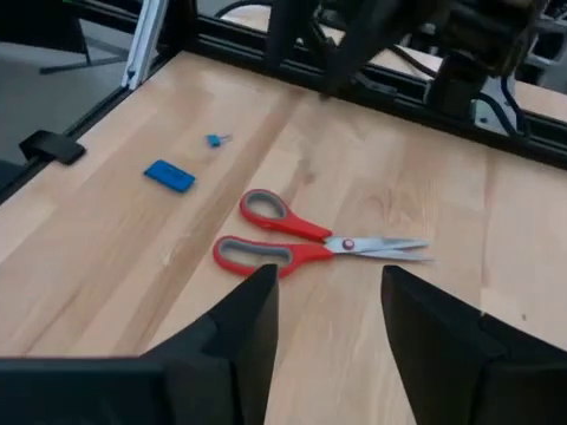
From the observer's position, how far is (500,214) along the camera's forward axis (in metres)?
0.388

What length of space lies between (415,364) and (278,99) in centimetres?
42.8

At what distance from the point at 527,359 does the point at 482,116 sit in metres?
0.466

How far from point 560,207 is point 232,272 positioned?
0.359 metres

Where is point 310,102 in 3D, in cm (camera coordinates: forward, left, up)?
(47.6, -3.3, 13.8)

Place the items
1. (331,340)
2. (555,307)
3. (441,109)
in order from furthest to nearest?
(441,109) > (555,307) > (331,340)

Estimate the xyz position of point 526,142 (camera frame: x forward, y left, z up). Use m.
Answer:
(0.439, -0.286, 0.083)

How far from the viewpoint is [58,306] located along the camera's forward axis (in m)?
0.283

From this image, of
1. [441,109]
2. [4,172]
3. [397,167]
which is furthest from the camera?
[4,172]

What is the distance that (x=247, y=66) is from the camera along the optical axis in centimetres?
50.2

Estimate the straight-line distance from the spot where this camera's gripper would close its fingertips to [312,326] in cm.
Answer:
19.8

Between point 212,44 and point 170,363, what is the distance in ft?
1.742

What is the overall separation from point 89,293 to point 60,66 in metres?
1.938

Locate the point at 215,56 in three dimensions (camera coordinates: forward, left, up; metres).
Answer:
(0.509, 0.090, 0.208)

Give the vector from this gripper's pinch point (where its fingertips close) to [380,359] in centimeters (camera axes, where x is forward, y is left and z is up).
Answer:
(17.3, -6.0, -9.1)

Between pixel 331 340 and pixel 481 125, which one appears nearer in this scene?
pixel 331 340

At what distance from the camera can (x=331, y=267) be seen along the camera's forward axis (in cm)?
32.8

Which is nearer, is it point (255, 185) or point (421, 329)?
point (421, 329)

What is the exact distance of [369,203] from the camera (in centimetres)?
37.9

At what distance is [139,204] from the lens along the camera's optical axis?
34.9cm

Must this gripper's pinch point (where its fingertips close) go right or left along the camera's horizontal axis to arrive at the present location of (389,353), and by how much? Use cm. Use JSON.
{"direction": "right", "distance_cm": 6.7}

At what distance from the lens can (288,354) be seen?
278 millimetres

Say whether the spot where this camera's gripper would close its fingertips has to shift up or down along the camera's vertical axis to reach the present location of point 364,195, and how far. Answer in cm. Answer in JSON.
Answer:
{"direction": "up", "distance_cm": 3.6}

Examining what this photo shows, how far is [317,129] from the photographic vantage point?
17.47 inches

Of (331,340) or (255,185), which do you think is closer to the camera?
(331,340)

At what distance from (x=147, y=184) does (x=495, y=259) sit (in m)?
0.336

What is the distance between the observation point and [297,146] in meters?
0.421
